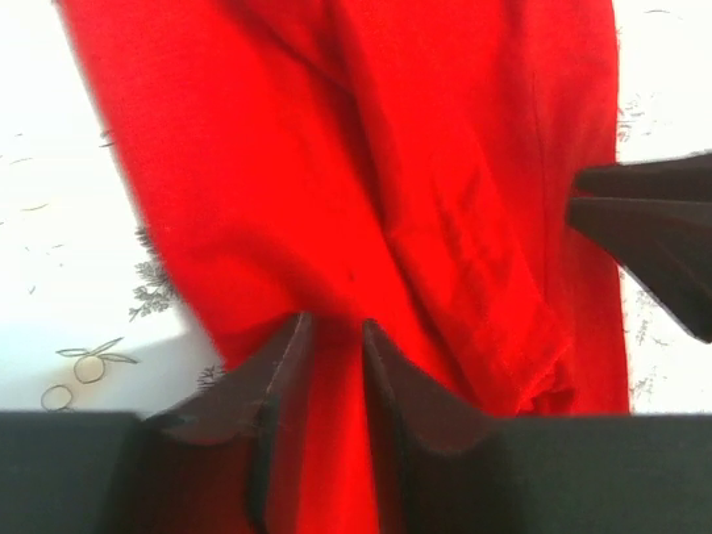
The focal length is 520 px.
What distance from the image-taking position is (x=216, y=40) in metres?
0.124

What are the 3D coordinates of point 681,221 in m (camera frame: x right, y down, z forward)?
(0.120, -0.017, 0.193)

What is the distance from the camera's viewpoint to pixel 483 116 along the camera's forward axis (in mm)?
187

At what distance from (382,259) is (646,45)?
0.223 m

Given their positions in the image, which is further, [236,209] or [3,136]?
[236,209]

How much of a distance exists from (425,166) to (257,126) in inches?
2.12

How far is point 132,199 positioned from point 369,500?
0.379ft

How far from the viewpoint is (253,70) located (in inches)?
5.16

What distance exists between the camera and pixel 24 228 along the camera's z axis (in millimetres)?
104

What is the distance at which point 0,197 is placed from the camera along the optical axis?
101 mm

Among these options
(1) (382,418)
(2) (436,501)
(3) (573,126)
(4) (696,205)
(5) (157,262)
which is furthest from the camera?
(3) (573,126)

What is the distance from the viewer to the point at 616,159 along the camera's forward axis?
246 mm

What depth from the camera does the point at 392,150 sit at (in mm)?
150

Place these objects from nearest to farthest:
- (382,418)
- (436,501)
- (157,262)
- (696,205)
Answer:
(436,501) → (382,418) → (157,262) → (696,205)

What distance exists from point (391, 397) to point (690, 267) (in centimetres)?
17.5

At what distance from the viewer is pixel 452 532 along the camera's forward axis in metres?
0.051

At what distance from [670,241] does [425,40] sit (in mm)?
126

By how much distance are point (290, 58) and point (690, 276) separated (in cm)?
17.9

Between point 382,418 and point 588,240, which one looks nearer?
point 382,418

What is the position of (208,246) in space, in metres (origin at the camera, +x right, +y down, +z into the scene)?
(-0.036, -0.005, 0.125)

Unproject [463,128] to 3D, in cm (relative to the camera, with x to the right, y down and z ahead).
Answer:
(3.5, -4.5, 16.9)

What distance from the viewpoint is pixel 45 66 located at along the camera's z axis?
4.09 inches

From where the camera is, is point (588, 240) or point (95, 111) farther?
point (588, 240)
